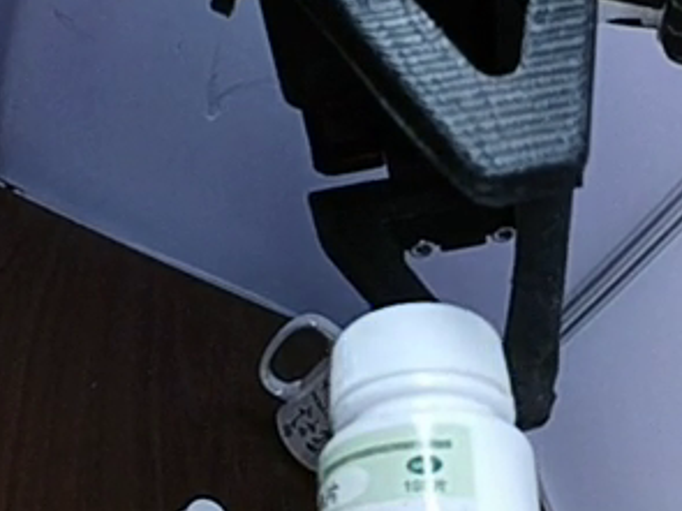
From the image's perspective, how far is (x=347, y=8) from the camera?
10.5 cm

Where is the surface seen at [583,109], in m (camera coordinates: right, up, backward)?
(0.031, 0.019, -0.097)

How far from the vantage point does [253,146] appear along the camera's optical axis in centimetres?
75.4

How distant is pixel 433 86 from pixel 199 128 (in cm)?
65.5

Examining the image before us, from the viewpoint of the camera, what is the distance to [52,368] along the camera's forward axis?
1.848ft

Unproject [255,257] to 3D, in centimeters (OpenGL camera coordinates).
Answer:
(-9.1, -0.3, -83.6)

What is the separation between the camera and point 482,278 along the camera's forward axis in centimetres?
90.1

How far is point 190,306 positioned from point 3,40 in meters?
0.297

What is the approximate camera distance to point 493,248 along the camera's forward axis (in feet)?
2.874

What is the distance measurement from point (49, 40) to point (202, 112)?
0.159 m

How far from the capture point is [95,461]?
20.90 inches

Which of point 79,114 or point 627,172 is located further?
point 627,172

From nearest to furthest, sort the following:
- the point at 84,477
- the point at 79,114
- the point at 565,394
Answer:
the point at 84,477, the point at 79,114, the point at 565,394

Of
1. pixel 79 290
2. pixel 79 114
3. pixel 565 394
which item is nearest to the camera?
pixel 79 290

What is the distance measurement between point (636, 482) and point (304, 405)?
39.5cm

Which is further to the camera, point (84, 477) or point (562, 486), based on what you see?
point (562, 486)

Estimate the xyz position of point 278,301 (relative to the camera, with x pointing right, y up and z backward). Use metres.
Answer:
(-0.071, -0.052, -0.890)

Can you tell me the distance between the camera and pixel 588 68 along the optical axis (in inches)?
3.91

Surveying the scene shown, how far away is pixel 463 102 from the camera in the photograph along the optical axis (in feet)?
0.323

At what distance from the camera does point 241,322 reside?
756 millimetres

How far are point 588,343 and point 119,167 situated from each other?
23.04 inches

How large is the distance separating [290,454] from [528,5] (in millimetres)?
599

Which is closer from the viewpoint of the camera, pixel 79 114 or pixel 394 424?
pixel 394 424
